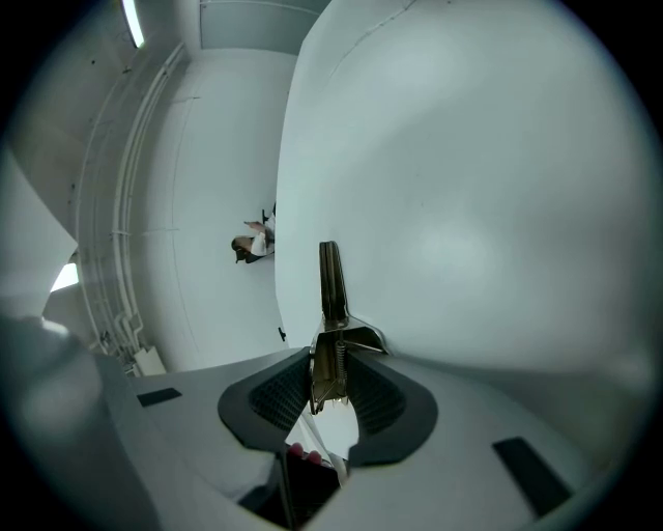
Compute the depth difference, the point at (264, 351) minus the point at (201, 277). Give it in cm.
Answer:
52
Is the point at (210, 187) farther from the camera than the point at (250, 330), or is it the other way around?
Answer:
point at (250, 330)
How much distance separates the camera from the point at (221, 171), in cm?
Answer:
185
distance from camera to the point at (234, 254), in cm?
Answer:
213
Distance between the point at (221, 171) and the point at (201, 277) please
Give it in cm.
Answer:
163
camera to the point at (249, 215) distance pls
Give it in cm.
Answer:
215
